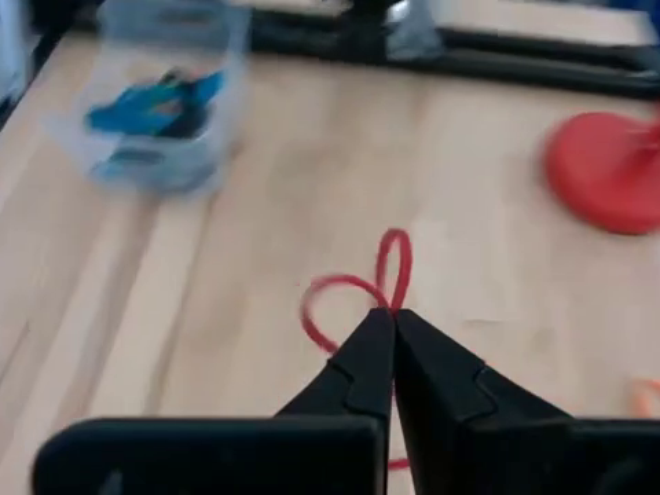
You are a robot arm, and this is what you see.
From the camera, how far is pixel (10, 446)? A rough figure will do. Around 31 centimetres.
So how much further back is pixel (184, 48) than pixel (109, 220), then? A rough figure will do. Around 12 centimetres.
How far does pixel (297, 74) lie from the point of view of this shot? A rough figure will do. Around 52 centimetres.
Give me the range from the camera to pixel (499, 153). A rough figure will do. Around 47 centimetres.
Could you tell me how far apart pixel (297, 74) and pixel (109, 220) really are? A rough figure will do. Around 26 centimetres.
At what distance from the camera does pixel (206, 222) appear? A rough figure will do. Around 41 centimetres.
